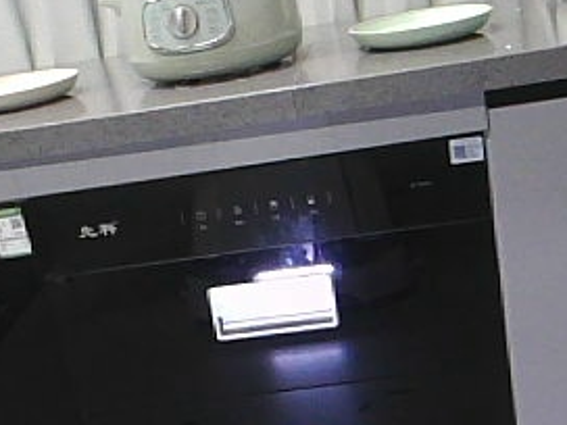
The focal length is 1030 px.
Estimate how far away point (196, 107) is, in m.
1.238
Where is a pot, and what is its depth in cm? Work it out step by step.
Position in the image: (222, 21)
Endpoints: (122, 38), (297, 8)
Apparent size = sqrt((297 - 122)**2 + (38 - 8)**2) = 178 px
Real size ~ 23.7 cm
Depth = focal length * real size / apparent size = 1030 * 23.7 / 178 = 137.1 cm
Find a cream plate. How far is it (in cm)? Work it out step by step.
Position in the image: (430, 26)
Endpoints: (354, 39), (487, 15)
Apparent size = sqrt((487 - 354)**2 + (39 - 15)**2) = 135 px
Real size ~ 17.6 cm
Depth = focal length * real size / apparent size = 1030 * 17.6 / 135 = 134.3 cm
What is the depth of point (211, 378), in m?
1.382
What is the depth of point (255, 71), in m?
1.390
